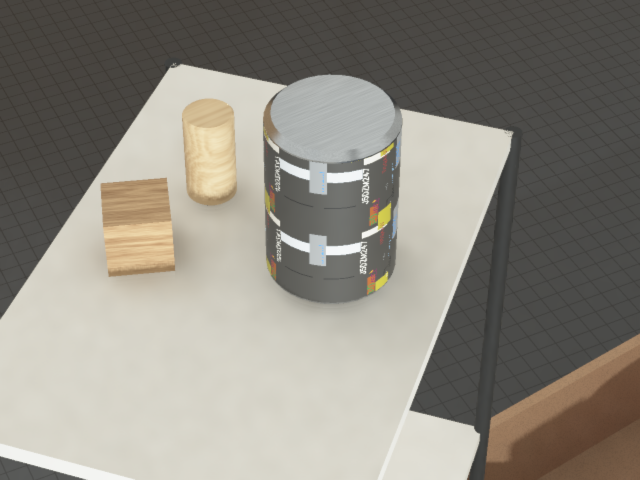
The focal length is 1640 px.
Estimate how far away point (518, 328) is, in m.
1.71
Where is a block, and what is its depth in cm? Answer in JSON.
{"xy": [137, 227], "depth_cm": 91.2}
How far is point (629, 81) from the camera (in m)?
2.03
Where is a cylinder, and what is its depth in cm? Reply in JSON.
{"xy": [209, 151], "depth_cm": 95.1}
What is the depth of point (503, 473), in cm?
150.9
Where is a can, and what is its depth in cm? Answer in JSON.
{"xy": [331, 187], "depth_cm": 85.6}
